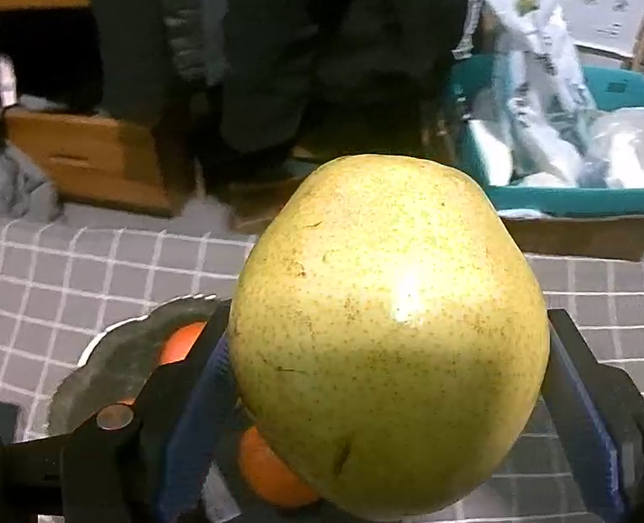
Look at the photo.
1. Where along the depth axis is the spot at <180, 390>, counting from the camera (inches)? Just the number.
4
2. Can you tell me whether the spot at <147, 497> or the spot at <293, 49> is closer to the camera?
spot at <147, 497>
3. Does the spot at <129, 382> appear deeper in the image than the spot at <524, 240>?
No
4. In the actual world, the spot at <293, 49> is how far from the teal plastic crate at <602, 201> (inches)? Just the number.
16
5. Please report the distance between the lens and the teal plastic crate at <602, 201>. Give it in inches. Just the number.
21
